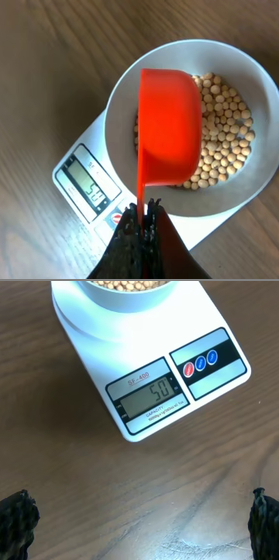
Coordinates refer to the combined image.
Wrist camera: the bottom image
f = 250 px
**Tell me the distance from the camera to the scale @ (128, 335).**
24.4 centimeters

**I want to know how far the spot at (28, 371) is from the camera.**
26.5 centimeters

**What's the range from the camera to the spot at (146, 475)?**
25.1 centimeters

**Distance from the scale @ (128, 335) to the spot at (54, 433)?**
12.1 centimeters

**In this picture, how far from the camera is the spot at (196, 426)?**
26.3 centimeters

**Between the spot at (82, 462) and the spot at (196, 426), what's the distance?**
12.2 centimeters

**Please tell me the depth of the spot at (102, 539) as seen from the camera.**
23.8 centimeters

